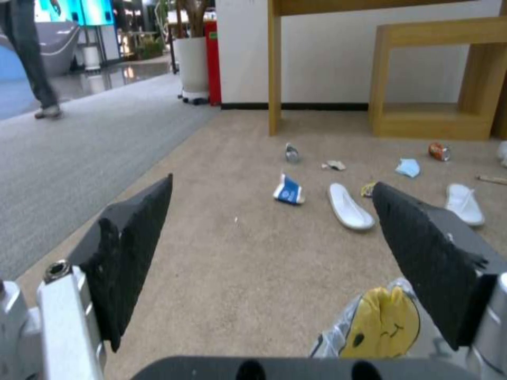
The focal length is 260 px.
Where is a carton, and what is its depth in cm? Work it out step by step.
Position in the image: (288, 191)
Edge pixels: (277, 185), (302, 196)
Size in pixels = √((302 − 277)² + (196 − 185)²) = 27 px
True size ≈ 11.2 cm
Distance = focal length × true size ÷ size in pixels = 260 × 11.2 ÷ 27 = 107.9 cm
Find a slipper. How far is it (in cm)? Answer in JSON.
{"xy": [349, 206], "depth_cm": 92.1}
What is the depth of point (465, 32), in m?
1.32
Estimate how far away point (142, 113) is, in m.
2.45
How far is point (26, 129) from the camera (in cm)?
217.3
